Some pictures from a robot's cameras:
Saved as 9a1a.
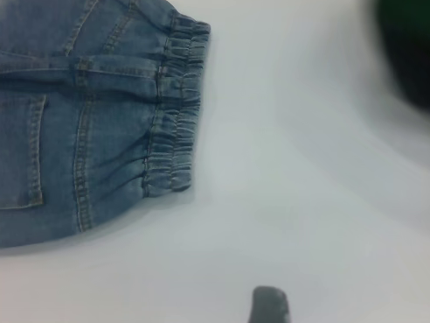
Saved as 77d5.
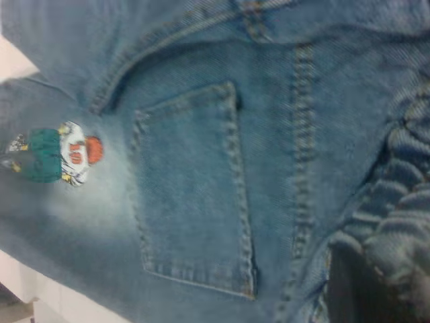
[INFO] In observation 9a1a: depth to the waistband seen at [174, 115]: 51.7 cm
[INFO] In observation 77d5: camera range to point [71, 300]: 44.8 cm
